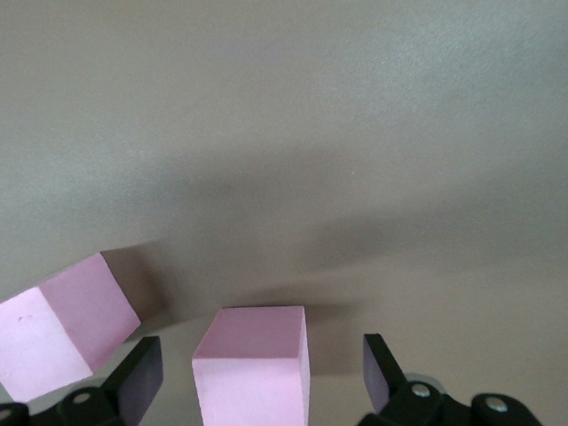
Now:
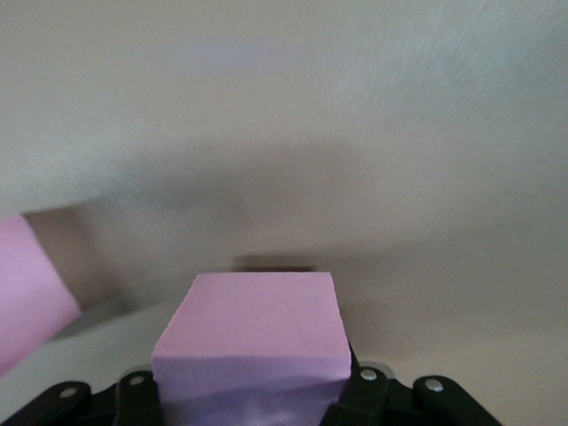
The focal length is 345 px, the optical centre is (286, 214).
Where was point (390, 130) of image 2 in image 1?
[364, 195]
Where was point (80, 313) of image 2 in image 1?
[140, 323]
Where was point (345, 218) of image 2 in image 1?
[334, 256]
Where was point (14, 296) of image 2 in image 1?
[100, 313]
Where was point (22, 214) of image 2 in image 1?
[100, 252]
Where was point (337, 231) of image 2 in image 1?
[328, 265]
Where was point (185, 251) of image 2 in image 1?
[217, 279]
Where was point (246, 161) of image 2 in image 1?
[262, 216]
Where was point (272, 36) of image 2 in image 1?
[279, 132]
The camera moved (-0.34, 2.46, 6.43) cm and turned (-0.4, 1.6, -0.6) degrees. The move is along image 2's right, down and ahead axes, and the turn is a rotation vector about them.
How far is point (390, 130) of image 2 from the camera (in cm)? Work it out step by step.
In image 1: (364, 195)
Lens distortion: small
Corrected for the turn = (364, 195) rotated by (0.4, -1.6, 0.6) degrees = (354, 193)
Shift in y = 193 - 130 = 63 px
Pixels from centre = 193 - 214 = -21 px
Depth = (focal length * move down - pixels from centre * move ahead) / shift = (345 * 2.46 - (-21) * 6.43) / 63 = (848.7 - (-135.03)) / 63 = 983.73 / 63 = 15.6 cm
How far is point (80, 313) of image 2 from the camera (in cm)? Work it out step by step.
In image 1: (140, 323)
Lens distortion: small
Corrected for the turn = (140, 323) rotated by (0.4, -1.6, 0.6) degrees = (128, 320)
Shift in x = 128 - 80 = 48 px
Pixels from centre = 128 - 286 = -158 px
Depth = (focal length * move right - pixels from centre * move ahead) / shift = (345 * (-0.34) - (-158) * 6.43) / 48 = (-117.3 - (-1015.94)) / 48 = 898.64 / 48 = 18.7 cm
